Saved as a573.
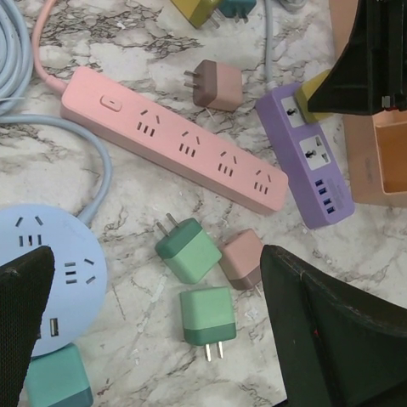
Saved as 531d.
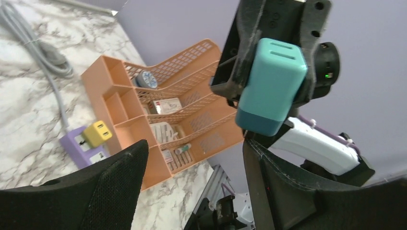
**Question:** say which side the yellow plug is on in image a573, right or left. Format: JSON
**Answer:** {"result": "right"}

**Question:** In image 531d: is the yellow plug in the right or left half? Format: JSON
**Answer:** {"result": "left"}

